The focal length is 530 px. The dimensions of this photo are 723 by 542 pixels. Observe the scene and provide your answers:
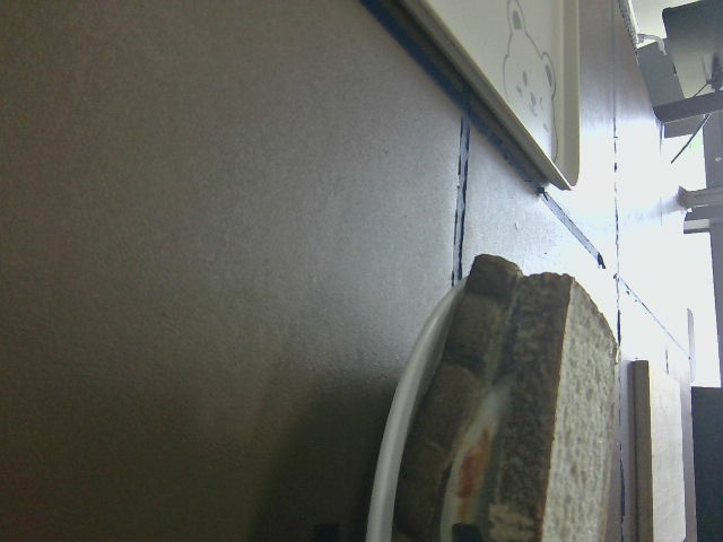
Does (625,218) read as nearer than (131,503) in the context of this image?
No

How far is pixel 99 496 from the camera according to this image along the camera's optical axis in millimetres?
113

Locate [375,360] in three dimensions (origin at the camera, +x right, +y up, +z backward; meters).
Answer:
(0.005, -0.033, -0.199)

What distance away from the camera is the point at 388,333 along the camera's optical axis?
20.7cm

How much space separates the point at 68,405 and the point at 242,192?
71 mm

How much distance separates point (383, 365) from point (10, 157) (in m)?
0.139

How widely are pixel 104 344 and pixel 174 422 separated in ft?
0.087

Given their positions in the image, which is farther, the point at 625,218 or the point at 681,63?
the point at 681,63

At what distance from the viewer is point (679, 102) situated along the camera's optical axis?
1.115 meters

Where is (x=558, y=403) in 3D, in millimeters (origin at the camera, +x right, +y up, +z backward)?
(57, -38, -153)

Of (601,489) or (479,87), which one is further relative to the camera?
(479,87)

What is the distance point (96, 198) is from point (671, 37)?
117.4cm

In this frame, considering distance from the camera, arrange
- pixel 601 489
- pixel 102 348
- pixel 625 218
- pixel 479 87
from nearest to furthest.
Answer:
pixel 102 348 < pixel 601 489 < pixel 479 87 < pixel 625 218

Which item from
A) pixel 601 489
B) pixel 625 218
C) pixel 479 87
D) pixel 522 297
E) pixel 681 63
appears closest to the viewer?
pixel 522 297

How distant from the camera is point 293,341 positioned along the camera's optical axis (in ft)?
0.536

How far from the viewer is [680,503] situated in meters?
0.771

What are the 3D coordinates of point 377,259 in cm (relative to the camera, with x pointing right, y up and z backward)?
(0.6, 0.6, -20.4)

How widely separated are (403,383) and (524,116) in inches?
10.07

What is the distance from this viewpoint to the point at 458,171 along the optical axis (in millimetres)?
268

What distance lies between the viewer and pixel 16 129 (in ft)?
0.343

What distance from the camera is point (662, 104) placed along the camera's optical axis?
112.8cm

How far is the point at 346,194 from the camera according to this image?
0.190 meters

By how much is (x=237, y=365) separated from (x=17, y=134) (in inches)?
2.97
